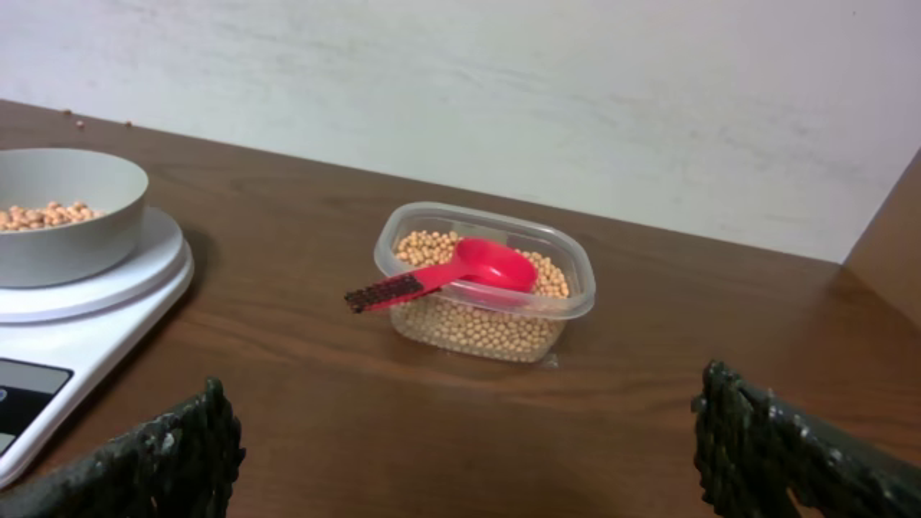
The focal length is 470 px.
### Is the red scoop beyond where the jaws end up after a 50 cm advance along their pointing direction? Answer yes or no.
no

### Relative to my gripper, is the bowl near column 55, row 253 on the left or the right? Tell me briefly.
Left.

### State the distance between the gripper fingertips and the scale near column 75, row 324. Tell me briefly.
I estimate 28.9 cm.

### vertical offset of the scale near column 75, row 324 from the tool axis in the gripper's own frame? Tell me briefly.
You'd move 8.0 cm down.

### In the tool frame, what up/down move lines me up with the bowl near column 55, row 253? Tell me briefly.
Move 3.5 cm down.

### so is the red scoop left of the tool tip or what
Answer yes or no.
no

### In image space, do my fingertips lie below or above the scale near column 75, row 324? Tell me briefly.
In the image, the fingertips are below the scale near column 75, row 324.

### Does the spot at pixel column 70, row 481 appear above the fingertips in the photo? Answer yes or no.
No.

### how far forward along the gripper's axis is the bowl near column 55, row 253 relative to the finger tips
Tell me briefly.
The bowl near column 55, row 253: 16.3 cm.

